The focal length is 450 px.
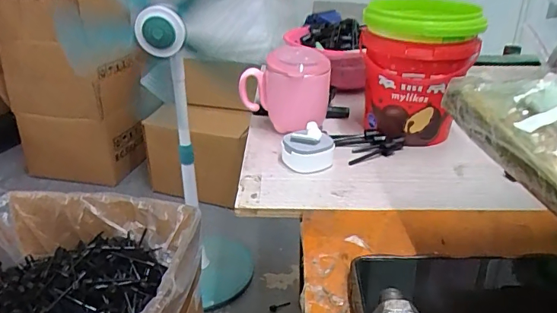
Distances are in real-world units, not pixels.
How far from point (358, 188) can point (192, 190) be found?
2.696ft

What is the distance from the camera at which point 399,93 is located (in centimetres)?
51.6

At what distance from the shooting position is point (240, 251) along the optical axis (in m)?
1.354

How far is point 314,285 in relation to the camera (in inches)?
13.04

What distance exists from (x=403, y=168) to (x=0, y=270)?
0.862 m

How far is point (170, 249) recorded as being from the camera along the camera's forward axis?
892 millimetres

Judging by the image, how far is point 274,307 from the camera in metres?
1.253

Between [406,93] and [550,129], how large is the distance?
0.279 metres

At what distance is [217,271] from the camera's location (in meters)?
1.295

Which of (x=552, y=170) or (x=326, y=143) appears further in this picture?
(x=326, y=143)

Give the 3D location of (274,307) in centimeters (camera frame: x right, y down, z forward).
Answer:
(-1.2, 42.4, 125.3)

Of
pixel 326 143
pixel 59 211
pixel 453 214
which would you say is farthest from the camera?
pixel 59 211

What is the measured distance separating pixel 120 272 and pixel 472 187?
67.3 centimetres

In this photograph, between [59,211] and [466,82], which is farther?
[59,211]

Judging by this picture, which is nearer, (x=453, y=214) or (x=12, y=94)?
(x=453, y=214)

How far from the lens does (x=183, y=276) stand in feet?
2.372

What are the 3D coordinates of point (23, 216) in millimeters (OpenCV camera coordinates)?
(-552, 131, 968)

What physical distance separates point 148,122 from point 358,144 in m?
1.317

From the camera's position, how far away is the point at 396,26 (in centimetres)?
50.0

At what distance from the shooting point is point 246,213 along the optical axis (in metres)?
0.432

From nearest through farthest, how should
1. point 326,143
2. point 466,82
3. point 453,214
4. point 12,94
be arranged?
point 466,82, point 453,214, point 326,143, point 12,94

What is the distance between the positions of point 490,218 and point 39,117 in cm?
182.4

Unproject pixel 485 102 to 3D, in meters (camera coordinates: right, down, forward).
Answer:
(0.136, -0.035, 0.293)
